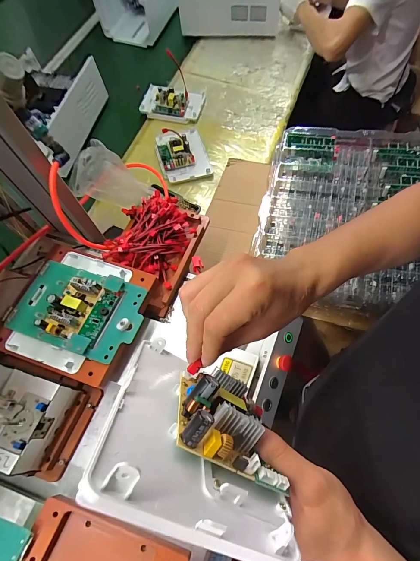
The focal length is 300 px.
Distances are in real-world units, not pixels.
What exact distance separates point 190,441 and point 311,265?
190mm

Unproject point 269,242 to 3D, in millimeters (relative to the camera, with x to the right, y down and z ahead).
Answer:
(120, -68, 574)

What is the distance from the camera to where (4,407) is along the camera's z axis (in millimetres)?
417

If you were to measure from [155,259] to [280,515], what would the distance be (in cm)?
46.5

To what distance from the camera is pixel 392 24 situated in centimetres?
100.2

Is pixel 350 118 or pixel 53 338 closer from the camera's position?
pixel 53 338

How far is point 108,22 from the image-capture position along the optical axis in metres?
1.267

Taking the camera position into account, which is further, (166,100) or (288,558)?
(166,100)

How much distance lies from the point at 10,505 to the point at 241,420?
17.23 inches

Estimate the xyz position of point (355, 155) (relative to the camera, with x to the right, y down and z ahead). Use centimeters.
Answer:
(31.1, -25.5, 62.0)

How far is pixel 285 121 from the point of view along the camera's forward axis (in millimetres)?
981

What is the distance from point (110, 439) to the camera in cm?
15.8

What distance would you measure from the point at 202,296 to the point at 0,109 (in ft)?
1.284

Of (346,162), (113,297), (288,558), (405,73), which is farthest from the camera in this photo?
(405,73)

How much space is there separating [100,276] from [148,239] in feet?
0.359

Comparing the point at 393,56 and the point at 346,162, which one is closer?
the point at 346,162

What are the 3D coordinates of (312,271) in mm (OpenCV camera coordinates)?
(99, -6, 273)

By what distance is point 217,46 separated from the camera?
117.4 centimetres

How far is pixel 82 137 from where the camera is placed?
1169 millimetres

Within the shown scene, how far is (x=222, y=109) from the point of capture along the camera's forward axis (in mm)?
1039

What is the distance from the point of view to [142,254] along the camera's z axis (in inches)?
22.35

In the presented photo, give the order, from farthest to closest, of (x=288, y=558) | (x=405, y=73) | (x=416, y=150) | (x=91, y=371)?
(x=405, y=73), (x=416, y=150), (x=91, y=371), (x=288, y=558)

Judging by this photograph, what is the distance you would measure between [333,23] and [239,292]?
1.112m
